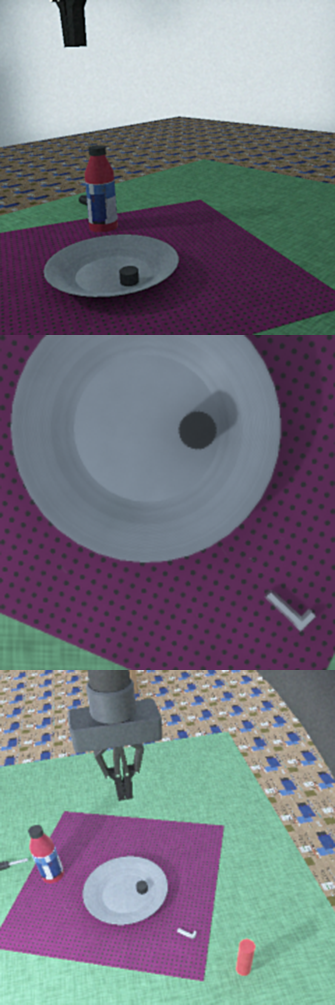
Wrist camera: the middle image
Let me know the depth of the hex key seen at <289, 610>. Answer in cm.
about 43.9 centimetres
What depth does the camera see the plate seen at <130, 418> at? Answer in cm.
about 42.5 centimetres
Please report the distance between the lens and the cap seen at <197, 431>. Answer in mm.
about 407 millimetres
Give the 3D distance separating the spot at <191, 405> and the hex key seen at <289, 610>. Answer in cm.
about 16.8 centimetres
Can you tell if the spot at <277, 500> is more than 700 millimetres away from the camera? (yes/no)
no
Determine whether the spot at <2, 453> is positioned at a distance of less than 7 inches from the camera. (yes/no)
no
